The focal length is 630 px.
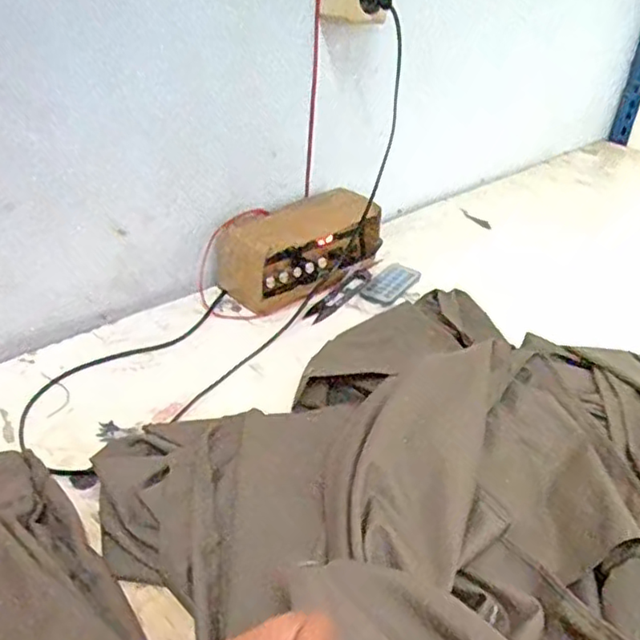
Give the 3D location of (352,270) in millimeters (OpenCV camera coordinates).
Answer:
(37, -56, 717)

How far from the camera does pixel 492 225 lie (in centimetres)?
86.0

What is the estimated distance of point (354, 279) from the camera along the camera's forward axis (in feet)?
2.339

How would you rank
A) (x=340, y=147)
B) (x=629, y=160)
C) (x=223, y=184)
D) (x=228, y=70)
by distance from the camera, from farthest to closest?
(x=629, y=160), (x=340, y=147), (x=223, y=184), (x=228, y=70)

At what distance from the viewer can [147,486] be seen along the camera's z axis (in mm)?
435

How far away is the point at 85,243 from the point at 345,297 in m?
0.272

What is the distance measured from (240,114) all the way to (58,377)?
11.77 inches

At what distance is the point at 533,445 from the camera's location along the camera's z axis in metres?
0.429

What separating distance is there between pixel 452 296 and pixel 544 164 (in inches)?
19.63

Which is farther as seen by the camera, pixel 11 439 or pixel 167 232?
pixel 167 232

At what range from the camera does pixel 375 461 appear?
0.380 m

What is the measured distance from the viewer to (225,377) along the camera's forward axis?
1.891ft

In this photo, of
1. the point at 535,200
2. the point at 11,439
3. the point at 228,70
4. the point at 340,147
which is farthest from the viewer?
the point at 535,200

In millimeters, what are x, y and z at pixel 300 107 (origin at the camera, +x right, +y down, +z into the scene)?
(-21, -225, 669)

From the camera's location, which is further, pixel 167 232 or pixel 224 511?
pixel 167 232

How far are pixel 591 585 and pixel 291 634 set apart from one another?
0.217 metres

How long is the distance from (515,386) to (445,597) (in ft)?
0.582

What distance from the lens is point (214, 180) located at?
0.633 meters

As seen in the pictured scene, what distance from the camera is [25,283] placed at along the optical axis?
552 millimetres

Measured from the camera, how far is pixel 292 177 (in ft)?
2.326

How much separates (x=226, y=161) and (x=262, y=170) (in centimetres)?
5.2

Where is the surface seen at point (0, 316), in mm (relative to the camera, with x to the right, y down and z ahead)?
(-286, -3, 566)

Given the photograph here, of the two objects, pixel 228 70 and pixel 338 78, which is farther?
pixel 338 78
